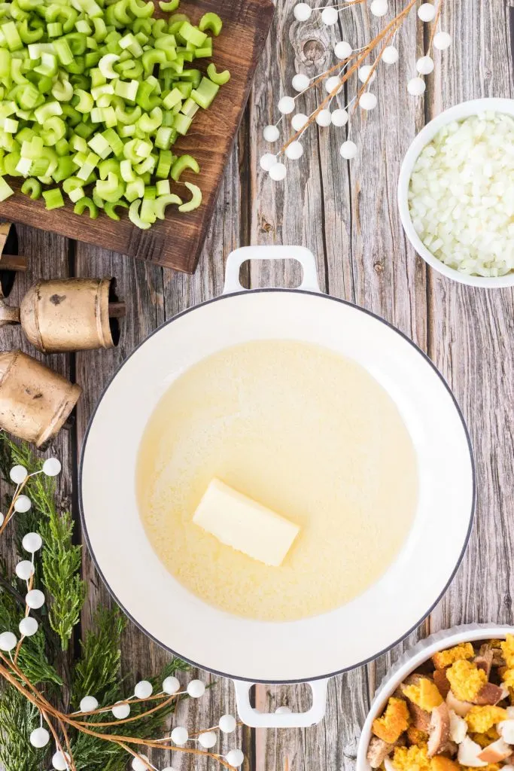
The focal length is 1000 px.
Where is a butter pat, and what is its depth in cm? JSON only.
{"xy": [245, 524], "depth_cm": 73.0}
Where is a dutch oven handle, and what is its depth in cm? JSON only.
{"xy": [270, 255], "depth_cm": 71.4}
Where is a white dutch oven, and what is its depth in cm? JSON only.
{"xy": [215, 624], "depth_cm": 75.3}
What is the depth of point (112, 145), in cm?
68.6
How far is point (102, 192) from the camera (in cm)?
69.2
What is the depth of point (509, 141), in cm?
71.9
